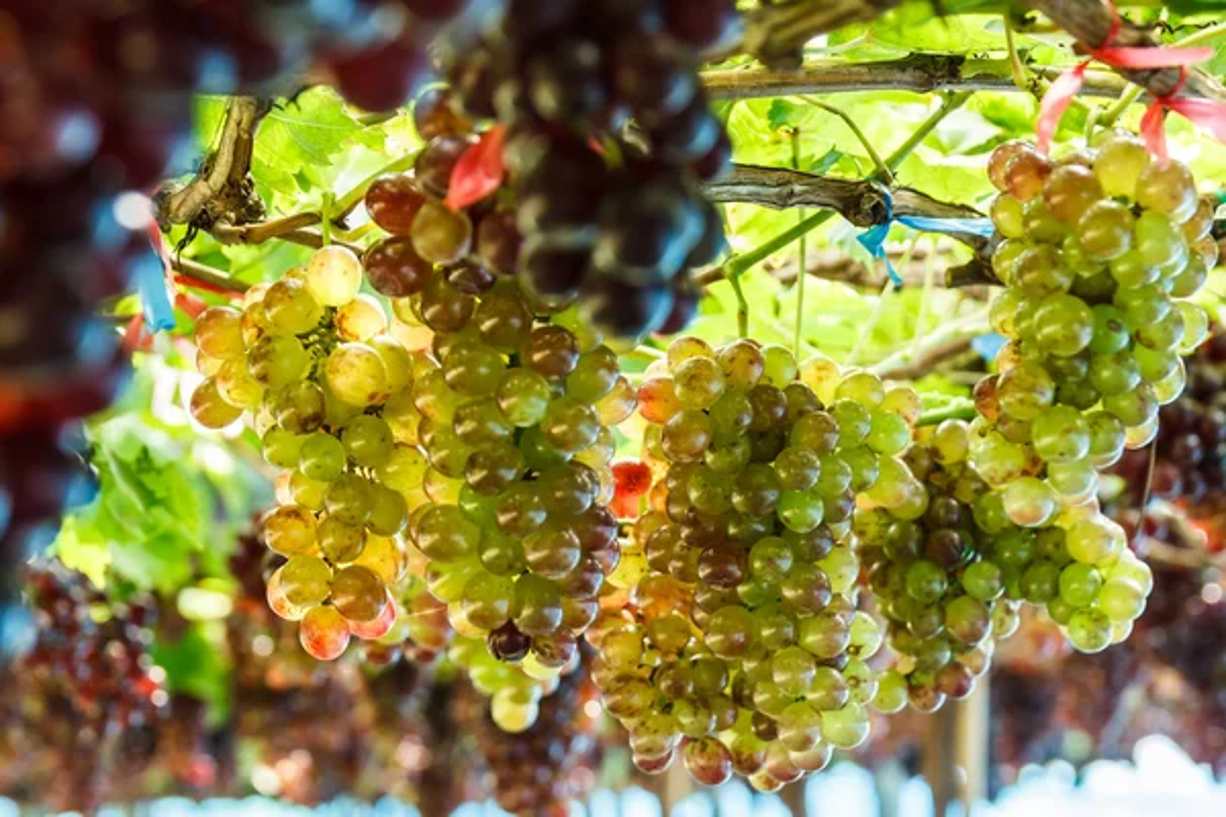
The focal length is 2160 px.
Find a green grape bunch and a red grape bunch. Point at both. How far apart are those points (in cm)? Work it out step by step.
Green grape bunch: at (1086, 356), depth ≈ 81.3 cm
Red grape bunch: at (755, 562), depth ≈ 84.4 cm
Offset across the image ≈ 14.6 cm
Depth offset = 84.4 − 81.3 = 3.1 cm
Total distance = √(offset across the image² + depth offset²) = √(14.6² + 3.1²) = 14.9 cm
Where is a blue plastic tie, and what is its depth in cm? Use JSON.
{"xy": [916, 223], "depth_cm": 89.6}
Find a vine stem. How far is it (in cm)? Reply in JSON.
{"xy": [826, 215], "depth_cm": 90.2}
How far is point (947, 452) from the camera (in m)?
0.961
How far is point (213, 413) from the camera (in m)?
0.835
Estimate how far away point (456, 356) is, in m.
0.749
